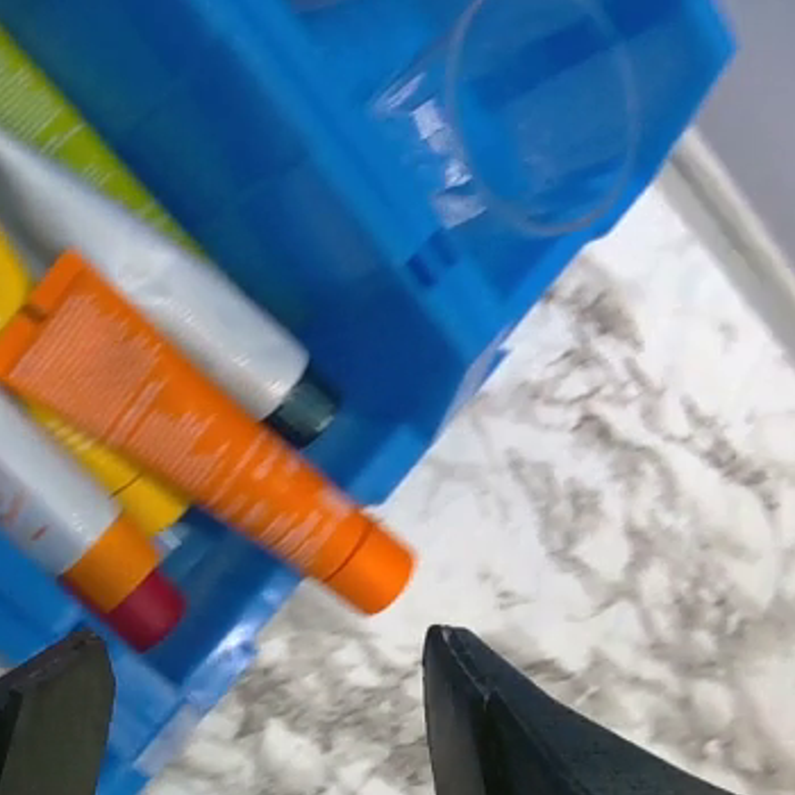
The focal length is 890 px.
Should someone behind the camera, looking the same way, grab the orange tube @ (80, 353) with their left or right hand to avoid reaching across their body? Left.
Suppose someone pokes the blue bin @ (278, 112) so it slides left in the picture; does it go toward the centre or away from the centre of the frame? Away from the centre.
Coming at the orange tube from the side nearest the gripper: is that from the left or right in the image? Right.
